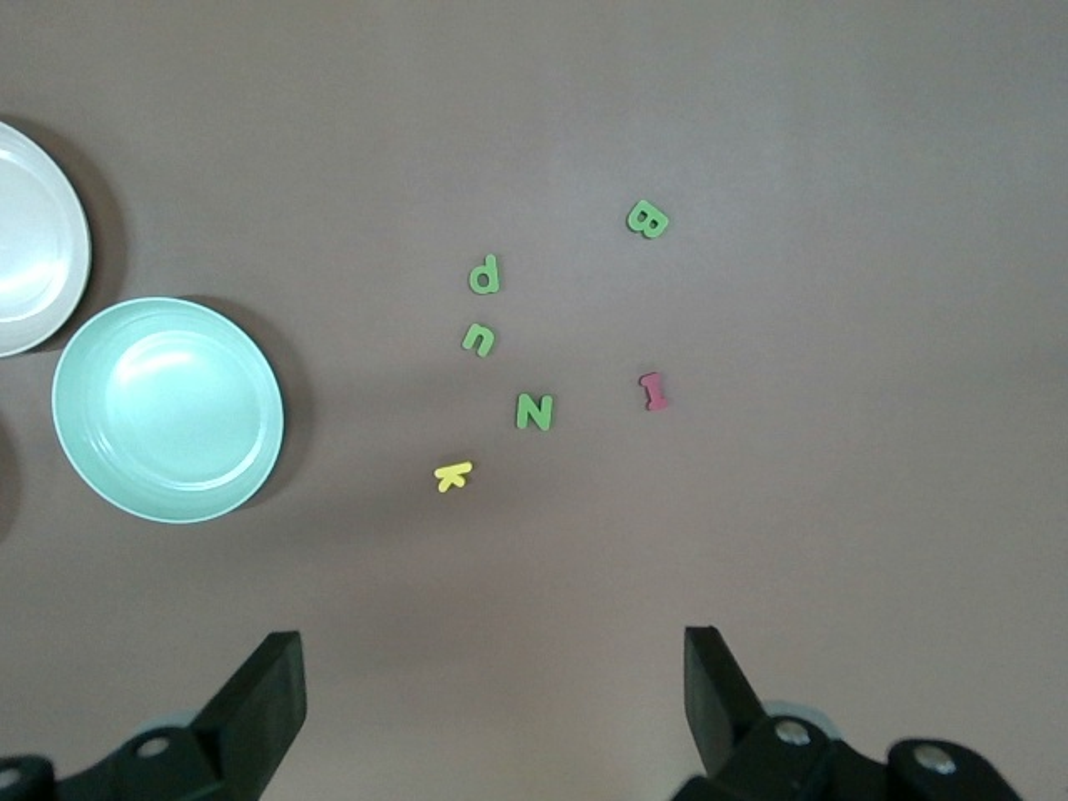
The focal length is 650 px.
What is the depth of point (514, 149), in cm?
53.9
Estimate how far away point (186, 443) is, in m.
0.57
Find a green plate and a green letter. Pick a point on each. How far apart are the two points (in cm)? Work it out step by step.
Green plate: pixel (164, 391), depth ~ 56.7 cm
Green letter: pixel (528, 409), depth ~ 57.5 cm
Gap in the image plane ~ 32.2 cm
Depth gap = 57.5 - 56.7 = 0.8 cm
Distance = sqrt(gap in the image plane**2 + depth gap**2) = sqrt(32.2**2 + 0.8**2) = 32.2 cm
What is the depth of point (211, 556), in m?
0.60
